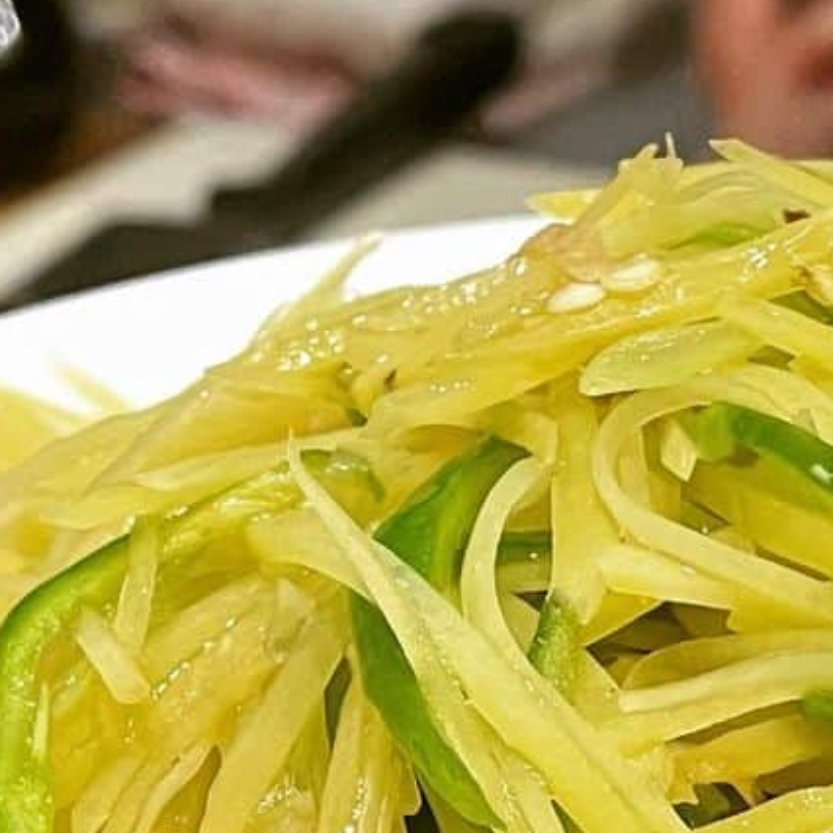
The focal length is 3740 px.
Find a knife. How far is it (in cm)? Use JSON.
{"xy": [313, 165], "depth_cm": 82.9}
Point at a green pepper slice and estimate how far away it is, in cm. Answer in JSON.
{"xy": [24, 708], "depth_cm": 42.7}
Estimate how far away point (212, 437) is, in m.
0.448
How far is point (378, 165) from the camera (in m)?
0.851
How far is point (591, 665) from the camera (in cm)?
41.9
